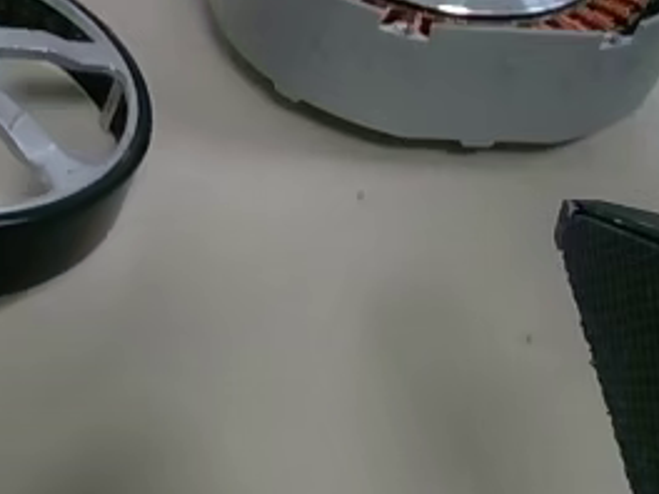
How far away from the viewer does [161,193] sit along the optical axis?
0.538ft

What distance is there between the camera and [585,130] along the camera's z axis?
0.614ft

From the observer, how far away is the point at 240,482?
13.1 cm

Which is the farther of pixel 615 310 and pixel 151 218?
pixel 151 218

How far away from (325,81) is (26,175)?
0.184 feet

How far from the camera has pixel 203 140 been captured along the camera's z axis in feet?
0.571

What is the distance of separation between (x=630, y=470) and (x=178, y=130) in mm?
101

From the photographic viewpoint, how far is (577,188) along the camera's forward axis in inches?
7.24

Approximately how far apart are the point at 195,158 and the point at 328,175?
0.023m

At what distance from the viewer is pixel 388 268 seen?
0.162 metres

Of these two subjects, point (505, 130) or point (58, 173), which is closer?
point (58, 173)

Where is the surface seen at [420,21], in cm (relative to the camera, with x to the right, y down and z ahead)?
(1.5, -3.9, 17.1)

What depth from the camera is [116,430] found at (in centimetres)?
13.3

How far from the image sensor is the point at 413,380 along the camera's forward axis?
0.147 metres

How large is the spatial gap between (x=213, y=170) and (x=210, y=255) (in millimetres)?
20

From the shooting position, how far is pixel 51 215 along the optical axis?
0.435 feet

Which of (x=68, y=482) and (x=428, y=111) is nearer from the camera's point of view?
(x=68, y=482)

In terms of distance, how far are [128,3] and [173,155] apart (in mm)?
44

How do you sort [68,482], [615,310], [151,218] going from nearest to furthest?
[615,310], [68,482], [151,218]

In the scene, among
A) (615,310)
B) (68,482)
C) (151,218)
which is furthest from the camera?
(151,218)

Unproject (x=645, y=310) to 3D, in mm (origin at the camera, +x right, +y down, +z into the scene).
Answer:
(28, 5, 95)

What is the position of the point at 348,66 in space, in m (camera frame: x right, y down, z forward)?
(0.003, -0.032, 0.173)

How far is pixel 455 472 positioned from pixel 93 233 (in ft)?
0.200
